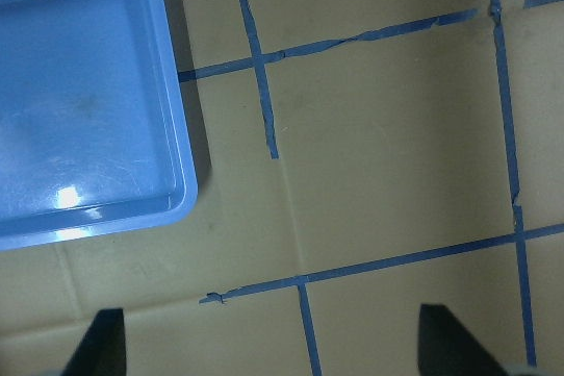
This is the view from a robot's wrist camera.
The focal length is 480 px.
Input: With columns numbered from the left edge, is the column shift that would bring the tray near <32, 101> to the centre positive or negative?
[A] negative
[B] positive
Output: [B]
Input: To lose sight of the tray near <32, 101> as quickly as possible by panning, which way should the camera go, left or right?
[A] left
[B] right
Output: [B]
